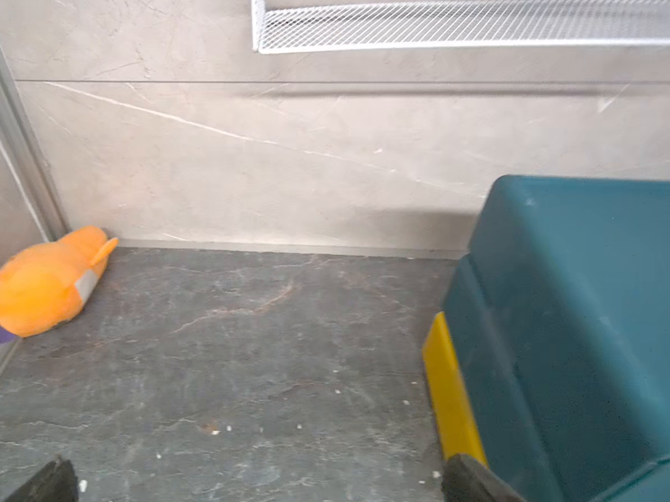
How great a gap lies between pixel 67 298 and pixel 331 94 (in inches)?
15.83

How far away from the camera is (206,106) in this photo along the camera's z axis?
19.03 inches

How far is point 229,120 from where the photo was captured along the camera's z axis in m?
0.499

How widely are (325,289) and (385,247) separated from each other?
0.159 metres

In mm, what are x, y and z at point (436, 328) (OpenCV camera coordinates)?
(100, 77, 423)

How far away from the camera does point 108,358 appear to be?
40.5 cm

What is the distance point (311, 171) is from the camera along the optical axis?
556 mm

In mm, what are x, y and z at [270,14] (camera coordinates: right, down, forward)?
(-71, -234, 408)

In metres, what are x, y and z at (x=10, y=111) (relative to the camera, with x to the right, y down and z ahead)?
(-0.432, -0.177, 0.438)

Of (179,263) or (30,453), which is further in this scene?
(179,263)

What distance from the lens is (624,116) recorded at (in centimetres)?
55.3

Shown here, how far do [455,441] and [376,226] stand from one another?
0.331 m

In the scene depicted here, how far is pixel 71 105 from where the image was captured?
460 millimetres

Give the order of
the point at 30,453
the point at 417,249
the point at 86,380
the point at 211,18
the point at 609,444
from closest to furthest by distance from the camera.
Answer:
the point at 609,444, the point at 30,453, the point at 86,380, the point at 211,18, the point at 417,249

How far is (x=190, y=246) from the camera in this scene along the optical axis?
562 millimetres

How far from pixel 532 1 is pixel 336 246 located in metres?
0.339

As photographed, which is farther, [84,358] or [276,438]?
[84,358]

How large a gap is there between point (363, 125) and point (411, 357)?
28.3 cm

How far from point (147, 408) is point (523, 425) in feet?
1.110

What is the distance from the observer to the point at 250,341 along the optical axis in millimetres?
452

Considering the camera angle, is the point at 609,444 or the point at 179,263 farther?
the point at 179,263

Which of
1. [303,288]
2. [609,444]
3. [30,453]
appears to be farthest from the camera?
[303,288]

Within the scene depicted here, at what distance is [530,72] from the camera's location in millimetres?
508
